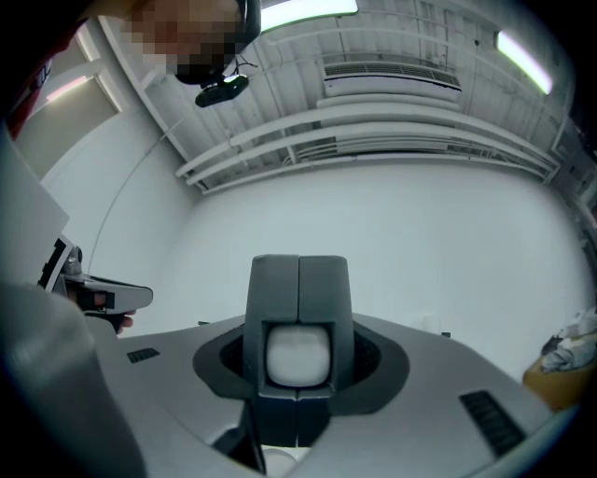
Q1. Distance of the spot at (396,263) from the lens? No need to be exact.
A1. 0.65m or so.

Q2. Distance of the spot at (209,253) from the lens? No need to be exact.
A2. 1.11m or so.

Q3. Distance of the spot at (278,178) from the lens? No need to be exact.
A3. 1.38m or so.

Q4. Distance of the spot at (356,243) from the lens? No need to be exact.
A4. 0.78m or so.

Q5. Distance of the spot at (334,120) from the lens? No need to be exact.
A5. 0.91m or so.

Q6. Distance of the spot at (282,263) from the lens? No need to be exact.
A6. 0.08m or so.

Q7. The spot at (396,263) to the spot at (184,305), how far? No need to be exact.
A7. Roughly 1.53m.

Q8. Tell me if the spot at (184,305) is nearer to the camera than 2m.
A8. yes

